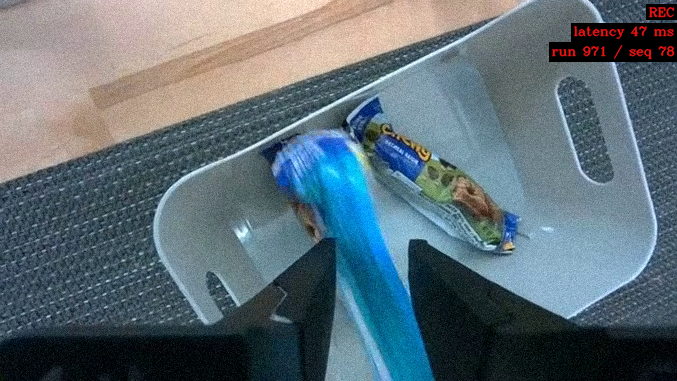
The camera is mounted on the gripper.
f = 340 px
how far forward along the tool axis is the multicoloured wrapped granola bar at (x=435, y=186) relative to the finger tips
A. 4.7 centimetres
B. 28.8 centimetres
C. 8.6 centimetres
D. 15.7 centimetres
C
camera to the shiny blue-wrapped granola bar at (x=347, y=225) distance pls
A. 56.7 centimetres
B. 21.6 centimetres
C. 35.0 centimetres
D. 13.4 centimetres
D
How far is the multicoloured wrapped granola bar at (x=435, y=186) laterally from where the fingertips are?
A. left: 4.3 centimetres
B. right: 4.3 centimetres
B
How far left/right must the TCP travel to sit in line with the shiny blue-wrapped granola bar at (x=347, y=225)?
Left: 0.8 centimetres
